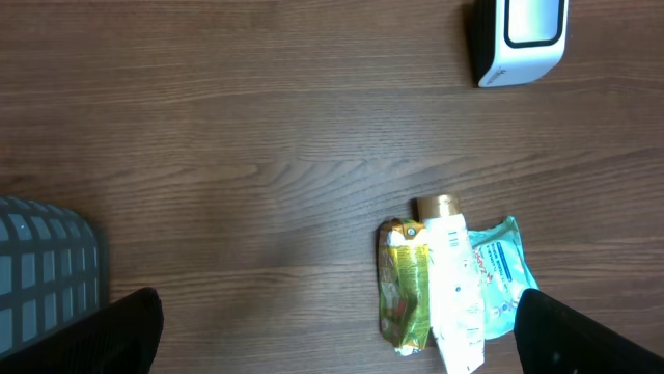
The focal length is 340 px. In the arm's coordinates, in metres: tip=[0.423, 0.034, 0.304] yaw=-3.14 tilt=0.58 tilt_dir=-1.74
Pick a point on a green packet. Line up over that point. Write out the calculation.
Green packet: pixel (402, 244)
Where the gripper would land: (303, 245)
Gap right in the picture ≈ 0.104 m
Gap up in the picture ≈ 0.004 m
Picture right, in the arm's axes = (cos(yaw), sin(yaw)) = (cos(-3.14), sin(-3.14)) = (-1.000, -0.002)
Picture up, in the arm's axes = (-sin(yaw), cos(yaw)) = (0.002, -1.000)
Move = gap right × picture right + gap up × picture up = 0.104 × (-1.000, -0.002) + 0.004 × (0.002, -1.000) = (-0.104, -0.004) m
Goal = tip + move = (0.423, 0.034) + (-0.104, -0.004) = (0.319, 0.030) m
Length of the move = √((-0.104)² + (-0.004)²) = 0.104 m
Lined up to begin with (within 0.02 m)? 0.104 ≥ 0.02, so no
